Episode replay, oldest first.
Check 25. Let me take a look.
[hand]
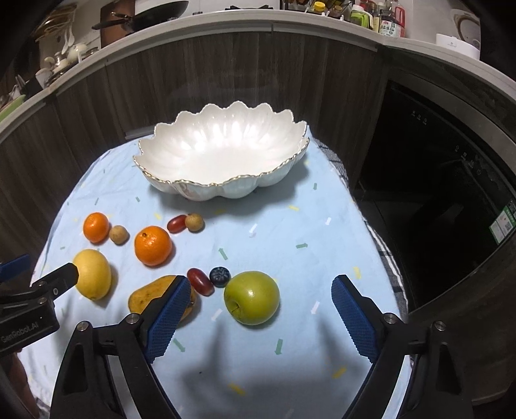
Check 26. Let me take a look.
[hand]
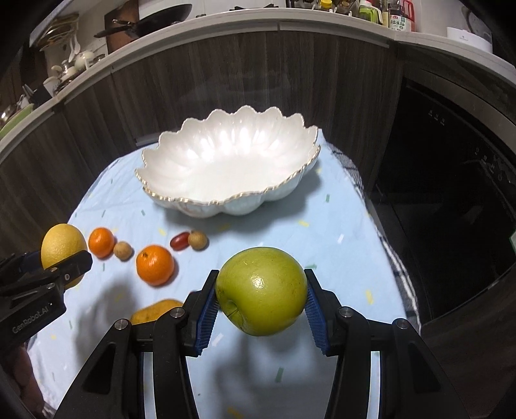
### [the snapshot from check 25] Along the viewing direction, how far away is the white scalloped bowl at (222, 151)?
The camera is 360 mm from the white scalloped bowl at (222, 151).

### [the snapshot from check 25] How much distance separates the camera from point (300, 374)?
Close to 135 mm.

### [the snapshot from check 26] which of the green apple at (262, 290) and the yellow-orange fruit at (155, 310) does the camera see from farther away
It's the yellow-orange fruit.

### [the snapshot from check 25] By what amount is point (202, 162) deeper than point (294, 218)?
Point (202, 162) is farther by 83 mm.

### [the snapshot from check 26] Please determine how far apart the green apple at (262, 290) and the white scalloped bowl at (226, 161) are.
My estimate is 304 mm.

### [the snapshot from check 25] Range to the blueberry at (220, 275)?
Somewhere near 191 mm.

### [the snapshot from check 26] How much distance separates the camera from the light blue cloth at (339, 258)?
It's 204 mm away.

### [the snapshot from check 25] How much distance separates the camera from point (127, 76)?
Depth: 429 mm.

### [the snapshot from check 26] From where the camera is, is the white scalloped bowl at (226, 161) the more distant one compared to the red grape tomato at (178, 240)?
Yes

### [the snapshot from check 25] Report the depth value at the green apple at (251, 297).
Somewhere near 147 mm.

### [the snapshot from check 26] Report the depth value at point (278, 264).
Depth: 93 mm.

